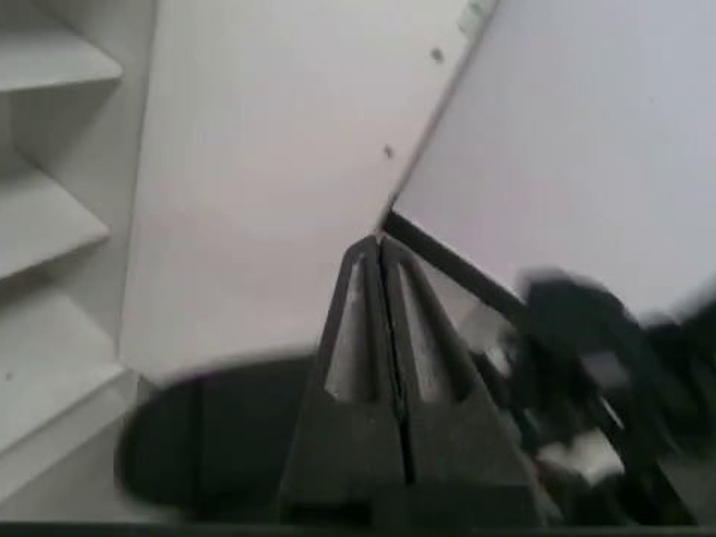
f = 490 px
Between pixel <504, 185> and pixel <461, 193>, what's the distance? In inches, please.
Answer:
4 inches
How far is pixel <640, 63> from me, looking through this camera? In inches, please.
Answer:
37 inches
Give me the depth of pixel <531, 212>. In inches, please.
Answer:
45 inches
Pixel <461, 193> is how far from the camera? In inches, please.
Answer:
47 inches
